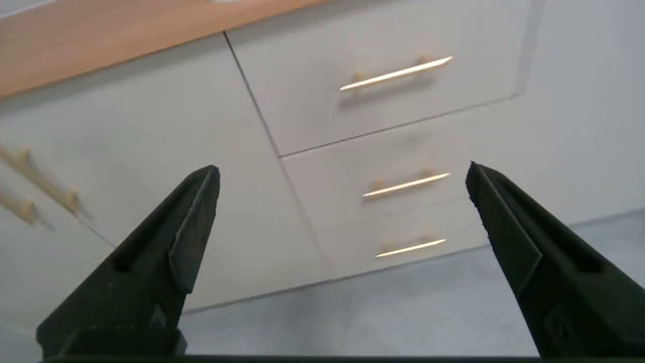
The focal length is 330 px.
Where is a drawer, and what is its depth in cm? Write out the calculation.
Position in the image: (303, 50)
Edge pixels: (253, 92), (526, 21)
Apparent size = √((526 − 253)² + (92 − 21)²) = 282 px
Physical size ≈ 37.7 cm
Depth = focal length × physical size ÷ apparent size = 330 × 37.7 ÷ 282 = 44.1 cm
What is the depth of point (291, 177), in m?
0.58
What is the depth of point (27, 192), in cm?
52.6
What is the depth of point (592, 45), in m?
0.47
